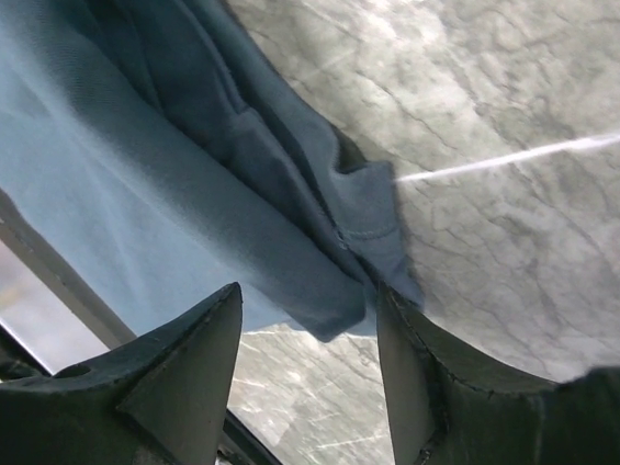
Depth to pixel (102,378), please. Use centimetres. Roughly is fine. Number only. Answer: 7
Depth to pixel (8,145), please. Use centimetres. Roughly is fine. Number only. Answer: 21
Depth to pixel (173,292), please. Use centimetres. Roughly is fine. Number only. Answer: 22
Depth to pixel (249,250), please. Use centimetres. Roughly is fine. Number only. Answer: 13
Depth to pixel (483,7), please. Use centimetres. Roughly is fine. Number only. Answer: 10
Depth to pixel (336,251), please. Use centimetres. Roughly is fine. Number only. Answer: 15
